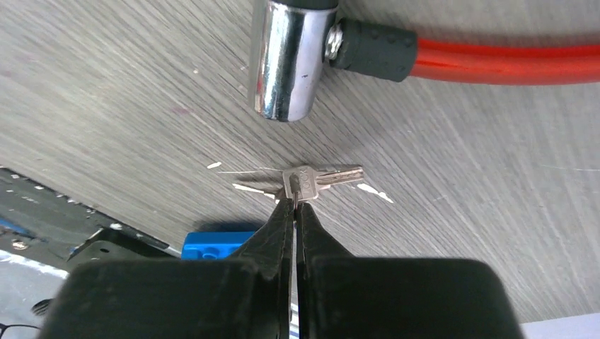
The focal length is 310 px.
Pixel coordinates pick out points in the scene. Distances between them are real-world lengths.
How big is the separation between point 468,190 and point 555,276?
14.9 centimetres

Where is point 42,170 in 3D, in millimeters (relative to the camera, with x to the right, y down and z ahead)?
(-147, 0, 171)

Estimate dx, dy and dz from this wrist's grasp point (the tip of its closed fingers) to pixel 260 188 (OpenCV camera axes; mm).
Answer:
(-20, -6, 25)

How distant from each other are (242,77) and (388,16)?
2.32 inches

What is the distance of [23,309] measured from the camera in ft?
1.128

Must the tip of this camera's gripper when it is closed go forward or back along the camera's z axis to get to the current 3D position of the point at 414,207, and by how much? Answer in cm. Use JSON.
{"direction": "forward", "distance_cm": 3.3}

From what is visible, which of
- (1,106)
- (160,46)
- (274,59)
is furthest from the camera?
(1,106)

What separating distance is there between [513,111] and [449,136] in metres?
0.027

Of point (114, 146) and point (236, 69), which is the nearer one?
point (236, 69)

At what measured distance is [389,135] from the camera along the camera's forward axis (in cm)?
14.3

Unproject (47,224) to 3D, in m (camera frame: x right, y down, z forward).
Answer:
(-0.178, 0.038, 0.213)

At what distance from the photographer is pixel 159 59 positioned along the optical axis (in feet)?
0.391

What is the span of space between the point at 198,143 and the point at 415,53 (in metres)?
0.105

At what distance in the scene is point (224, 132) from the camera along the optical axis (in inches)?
5.71

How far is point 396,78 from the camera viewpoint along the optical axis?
0.104 meters

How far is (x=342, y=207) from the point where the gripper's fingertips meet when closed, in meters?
0.045

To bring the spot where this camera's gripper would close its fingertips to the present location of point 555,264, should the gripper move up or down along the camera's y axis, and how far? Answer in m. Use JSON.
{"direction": "down", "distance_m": 0.054}

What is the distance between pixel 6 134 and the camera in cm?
15.1

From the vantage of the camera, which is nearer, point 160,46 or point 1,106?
point 160,46

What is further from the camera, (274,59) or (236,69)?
(236,69)

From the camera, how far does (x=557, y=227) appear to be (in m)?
0.191

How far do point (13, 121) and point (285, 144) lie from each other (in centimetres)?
13.1

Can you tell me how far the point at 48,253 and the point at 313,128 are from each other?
0.240 meters

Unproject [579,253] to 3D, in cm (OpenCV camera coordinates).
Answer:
(19.5, 5.8, 21.3)

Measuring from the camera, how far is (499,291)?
0.033m

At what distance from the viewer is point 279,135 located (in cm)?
14.5

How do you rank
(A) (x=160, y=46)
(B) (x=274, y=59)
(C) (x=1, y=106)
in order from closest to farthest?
(B) (x=274, y=59)
(A) (x=160, y=46)
(C) (x=1, y=106)
